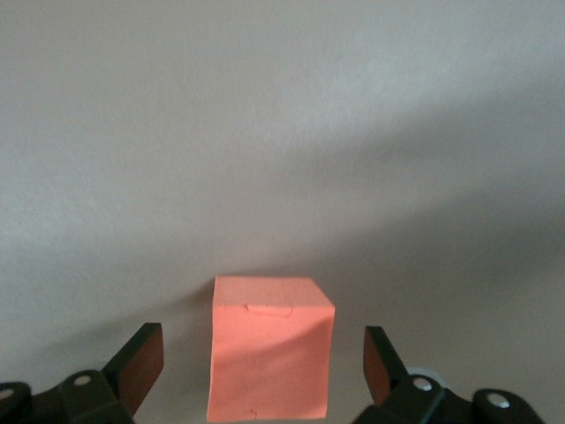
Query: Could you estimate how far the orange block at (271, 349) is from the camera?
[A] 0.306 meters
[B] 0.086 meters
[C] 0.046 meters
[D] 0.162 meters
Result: D
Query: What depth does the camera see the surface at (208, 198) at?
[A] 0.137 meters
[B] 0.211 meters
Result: B
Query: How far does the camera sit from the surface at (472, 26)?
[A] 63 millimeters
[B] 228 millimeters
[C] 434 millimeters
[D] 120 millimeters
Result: B
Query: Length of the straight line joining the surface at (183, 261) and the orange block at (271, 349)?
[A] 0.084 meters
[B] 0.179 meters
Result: A
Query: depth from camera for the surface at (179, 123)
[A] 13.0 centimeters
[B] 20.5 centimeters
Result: B
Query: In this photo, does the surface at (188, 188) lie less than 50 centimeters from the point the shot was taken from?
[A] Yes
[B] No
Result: A
